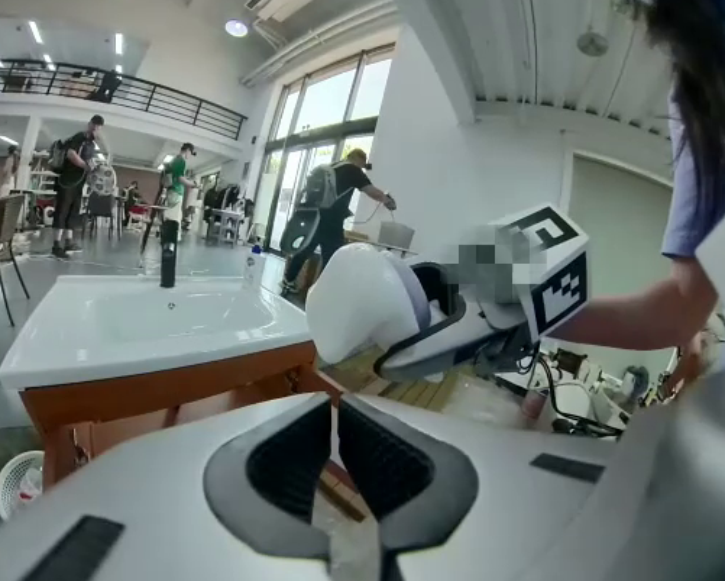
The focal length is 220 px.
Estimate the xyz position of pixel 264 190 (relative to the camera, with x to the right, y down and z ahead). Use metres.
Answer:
(-2.210, -2.301, 4.400)

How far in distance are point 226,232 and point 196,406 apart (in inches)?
172.72

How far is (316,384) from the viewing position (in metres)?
0.50

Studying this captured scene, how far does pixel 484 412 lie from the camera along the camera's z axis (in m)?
1.56

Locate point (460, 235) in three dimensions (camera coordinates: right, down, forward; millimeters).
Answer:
(1042, -570, 2202)

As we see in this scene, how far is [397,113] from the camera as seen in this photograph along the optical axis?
2.41 metres

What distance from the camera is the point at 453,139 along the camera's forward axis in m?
2.10

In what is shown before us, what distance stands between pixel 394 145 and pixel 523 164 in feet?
4.96

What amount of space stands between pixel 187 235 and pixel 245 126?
3316mm

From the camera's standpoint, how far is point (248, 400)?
61.9 cm

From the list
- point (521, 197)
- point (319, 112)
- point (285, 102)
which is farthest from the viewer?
point (285, 102)

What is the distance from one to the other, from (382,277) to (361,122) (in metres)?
3.86

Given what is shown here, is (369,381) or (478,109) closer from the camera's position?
(369,381)

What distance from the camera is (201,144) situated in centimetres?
381.1

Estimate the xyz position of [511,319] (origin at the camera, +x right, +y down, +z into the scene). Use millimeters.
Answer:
(111, 22, 149)

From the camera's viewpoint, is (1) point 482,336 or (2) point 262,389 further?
(2) point 262,389

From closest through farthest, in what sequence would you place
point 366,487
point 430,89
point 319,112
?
point 366,487, point 430,89, point 319,112

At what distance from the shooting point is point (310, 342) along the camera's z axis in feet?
1.65

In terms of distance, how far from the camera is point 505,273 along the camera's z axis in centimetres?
15.5

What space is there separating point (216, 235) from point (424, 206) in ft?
12.88

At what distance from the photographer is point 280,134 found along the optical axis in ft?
13.56

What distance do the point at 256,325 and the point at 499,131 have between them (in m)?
2.81

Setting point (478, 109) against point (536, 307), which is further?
point (478, 109)
